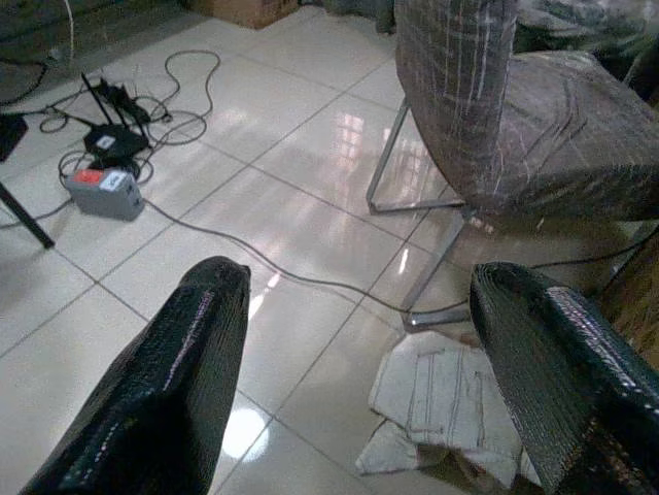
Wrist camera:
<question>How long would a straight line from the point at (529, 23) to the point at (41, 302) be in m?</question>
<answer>Approximately 1.365 m.</answer>
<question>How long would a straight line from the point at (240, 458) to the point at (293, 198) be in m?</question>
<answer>Approximately 0.664 m.</answer>
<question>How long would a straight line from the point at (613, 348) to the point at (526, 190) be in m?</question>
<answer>Approximately 0.614 m.</answer>
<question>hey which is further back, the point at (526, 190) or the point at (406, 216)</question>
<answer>The point at (406, 216).</answer>
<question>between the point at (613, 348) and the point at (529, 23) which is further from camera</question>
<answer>The point at (529, 23).</answer>
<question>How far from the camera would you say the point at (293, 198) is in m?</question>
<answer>Approximately 1.169 m.</answer>
